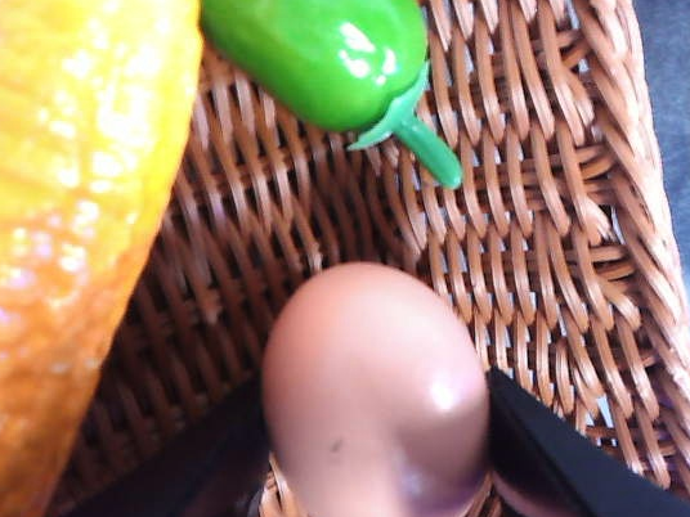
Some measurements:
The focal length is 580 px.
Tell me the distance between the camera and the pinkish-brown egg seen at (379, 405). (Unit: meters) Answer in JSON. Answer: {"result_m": 0.088}
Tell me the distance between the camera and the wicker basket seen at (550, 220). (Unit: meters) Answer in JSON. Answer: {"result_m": 0.119}
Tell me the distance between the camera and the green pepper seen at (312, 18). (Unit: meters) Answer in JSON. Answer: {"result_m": 0.093}
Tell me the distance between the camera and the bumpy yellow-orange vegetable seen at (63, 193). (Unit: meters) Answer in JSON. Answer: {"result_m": 0.077}
